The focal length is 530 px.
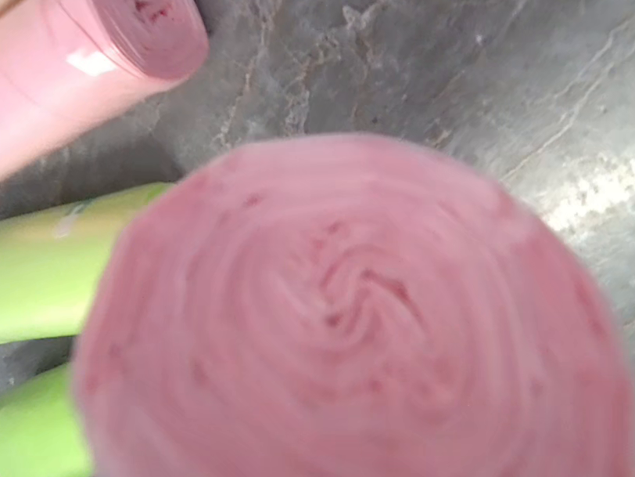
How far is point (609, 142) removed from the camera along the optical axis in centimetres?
15.7

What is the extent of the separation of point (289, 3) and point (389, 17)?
0.034 m

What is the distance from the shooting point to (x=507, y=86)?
0.158 m

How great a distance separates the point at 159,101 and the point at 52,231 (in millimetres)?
63

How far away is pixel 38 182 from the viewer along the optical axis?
238 mm

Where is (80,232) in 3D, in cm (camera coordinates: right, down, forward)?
(-8.9, -0.3, 19.7)

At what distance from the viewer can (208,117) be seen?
19.5cm

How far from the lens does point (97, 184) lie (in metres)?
0.227

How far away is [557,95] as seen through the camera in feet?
0.509

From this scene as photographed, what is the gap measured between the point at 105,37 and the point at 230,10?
0.166ft

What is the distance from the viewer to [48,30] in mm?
145

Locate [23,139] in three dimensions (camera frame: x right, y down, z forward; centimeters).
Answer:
(-9.9, -3.2, 17.3)

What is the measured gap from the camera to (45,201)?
24.2 centimetres

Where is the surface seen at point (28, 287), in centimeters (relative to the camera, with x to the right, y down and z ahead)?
(-11.1, 1.6, 20.5)

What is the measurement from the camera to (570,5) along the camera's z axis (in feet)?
0.472

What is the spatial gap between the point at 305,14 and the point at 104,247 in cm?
10.4
